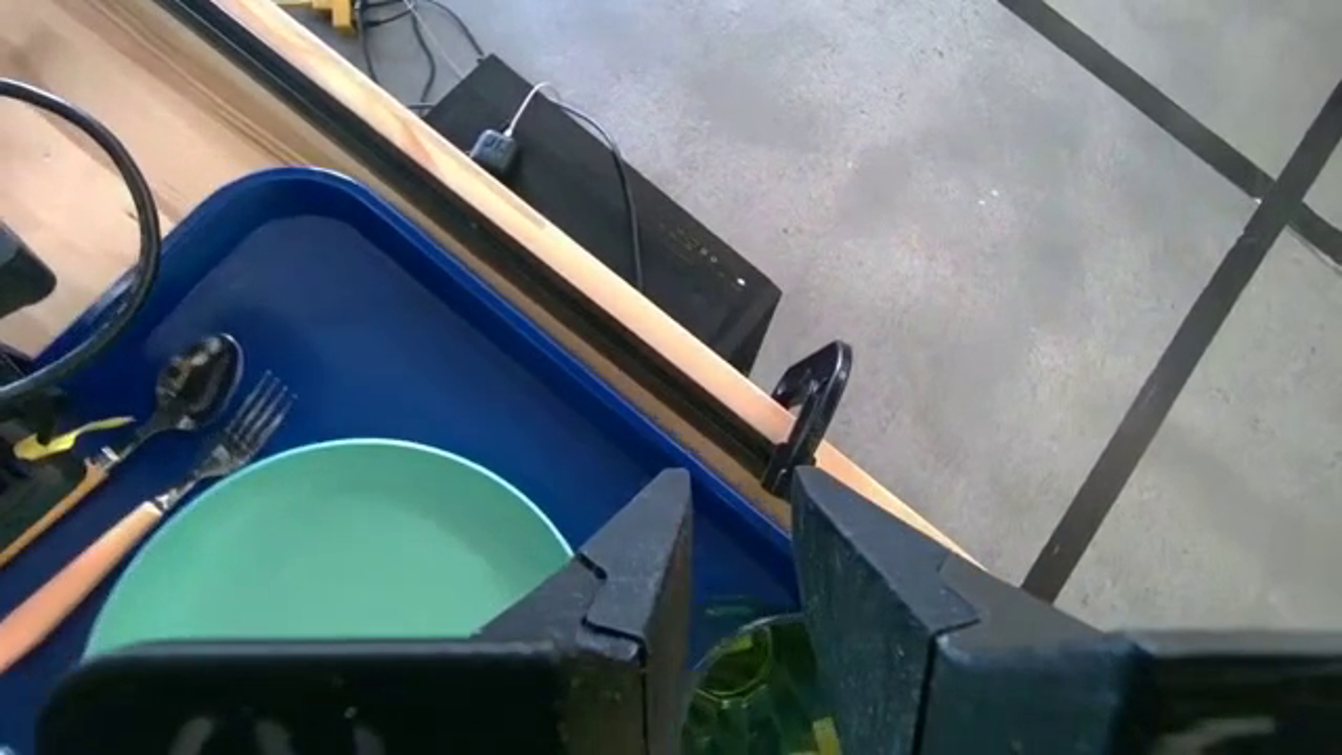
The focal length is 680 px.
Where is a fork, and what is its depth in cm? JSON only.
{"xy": [38, 615], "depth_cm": 33.0}
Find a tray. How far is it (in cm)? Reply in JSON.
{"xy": [412, 359], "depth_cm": 39.9}
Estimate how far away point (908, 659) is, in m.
0.065
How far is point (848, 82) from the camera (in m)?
1.440
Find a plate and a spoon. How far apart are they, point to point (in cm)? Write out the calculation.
Plate: pixel (365, 537), depth ≈ 37.3 cm
Spoon: pixel (198, 376), depth ≈ 36.0 cm
Gap in the image plane ≈ 12.3 cm
Depth gap = 37.3 - 36.0 = 1.3 cm
Straight-line distance = sqrt(gap in the image plane^2 + depth gap^2) = sqrt(12.3^2 + 1.3^2) = 12.4 cm
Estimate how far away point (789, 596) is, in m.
0.402
